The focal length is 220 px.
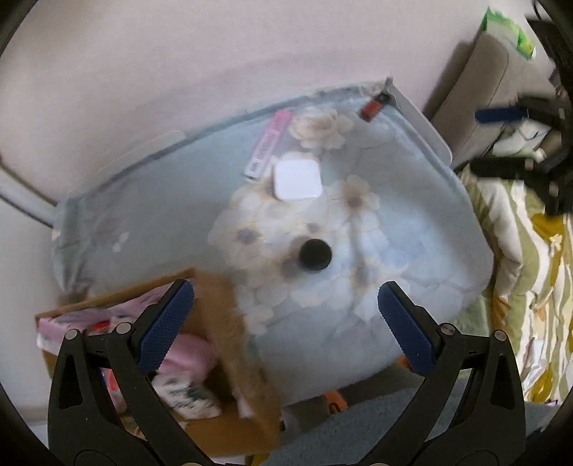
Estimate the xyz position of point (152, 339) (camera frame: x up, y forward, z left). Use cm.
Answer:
(-4.2, 6.6, 5.1)

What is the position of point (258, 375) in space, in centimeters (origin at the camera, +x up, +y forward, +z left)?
(-14.6, 18.8, 2.7)

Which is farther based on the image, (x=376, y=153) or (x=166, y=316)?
(x=376, y=153)

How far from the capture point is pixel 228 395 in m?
0.200

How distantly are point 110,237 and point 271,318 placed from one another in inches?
11.04

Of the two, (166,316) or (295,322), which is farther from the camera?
(295,322)

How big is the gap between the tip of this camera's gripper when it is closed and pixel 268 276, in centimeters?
11.5

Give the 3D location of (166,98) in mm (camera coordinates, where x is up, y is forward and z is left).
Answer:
(185, 233, 166)

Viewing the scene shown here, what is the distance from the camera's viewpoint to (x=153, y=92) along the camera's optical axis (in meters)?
0.214

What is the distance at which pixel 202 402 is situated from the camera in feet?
0.510

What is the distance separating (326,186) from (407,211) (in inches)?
4.63

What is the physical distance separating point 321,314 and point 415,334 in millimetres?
164

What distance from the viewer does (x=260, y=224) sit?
264 mm

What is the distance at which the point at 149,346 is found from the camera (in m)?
0.063

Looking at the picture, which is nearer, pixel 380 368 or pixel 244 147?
pixel 380 368

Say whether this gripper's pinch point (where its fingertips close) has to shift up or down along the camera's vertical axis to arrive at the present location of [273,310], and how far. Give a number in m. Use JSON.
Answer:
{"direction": "down", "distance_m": 0.052}

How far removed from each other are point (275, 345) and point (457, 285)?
0.819 feet

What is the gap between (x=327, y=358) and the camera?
0.206 meters

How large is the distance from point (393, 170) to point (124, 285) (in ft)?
1.408

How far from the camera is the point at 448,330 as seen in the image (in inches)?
2.49

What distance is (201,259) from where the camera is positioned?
10.02 inches

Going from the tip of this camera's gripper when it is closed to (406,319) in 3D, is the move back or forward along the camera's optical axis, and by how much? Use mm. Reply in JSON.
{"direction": "back", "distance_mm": 53}

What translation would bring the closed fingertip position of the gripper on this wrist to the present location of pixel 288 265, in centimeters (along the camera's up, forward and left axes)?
(-0.5, 11.7, -0.4)

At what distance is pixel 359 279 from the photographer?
0.239 metres

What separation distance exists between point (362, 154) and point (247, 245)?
213mm

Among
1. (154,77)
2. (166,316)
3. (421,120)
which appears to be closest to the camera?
(166,316)

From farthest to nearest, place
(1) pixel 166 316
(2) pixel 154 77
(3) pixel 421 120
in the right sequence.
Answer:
(3) pixel 421 120 > (2) pixel 154 77 > (1) pixel 166 316
